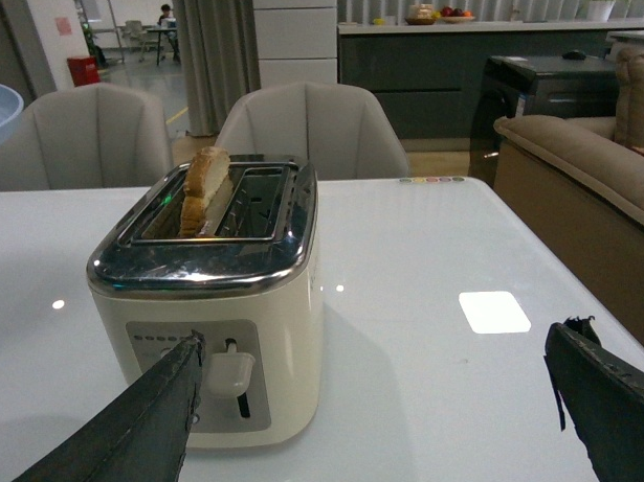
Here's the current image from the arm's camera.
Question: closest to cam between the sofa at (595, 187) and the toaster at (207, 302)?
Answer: The toaster.

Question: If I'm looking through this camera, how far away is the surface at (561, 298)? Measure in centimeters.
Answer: 52.8 centimeters.

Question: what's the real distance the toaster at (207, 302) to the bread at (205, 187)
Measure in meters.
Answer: 0.115 meters.

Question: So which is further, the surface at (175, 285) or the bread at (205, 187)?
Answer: The bread at (205, 187).

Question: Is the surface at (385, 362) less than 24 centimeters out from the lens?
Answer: No.

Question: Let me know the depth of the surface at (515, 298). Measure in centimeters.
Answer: 53.0 centimeters.

